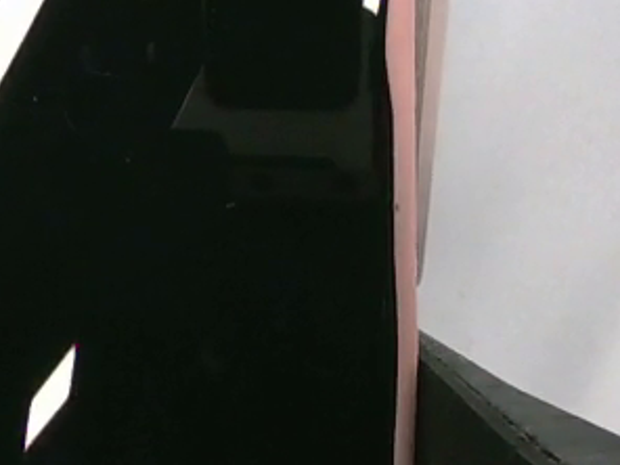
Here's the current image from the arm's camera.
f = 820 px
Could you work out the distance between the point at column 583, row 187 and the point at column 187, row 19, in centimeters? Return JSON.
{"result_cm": 16.3}

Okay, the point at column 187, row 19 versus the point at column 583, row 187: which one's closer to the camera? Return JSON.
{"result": "point at column 187, row 19"}

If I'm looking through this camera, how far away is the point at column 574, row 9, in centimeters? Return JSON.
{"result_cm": 25.6}

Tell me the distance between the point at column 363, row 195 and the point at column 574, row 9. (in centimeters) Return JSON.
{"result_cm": 16.5}

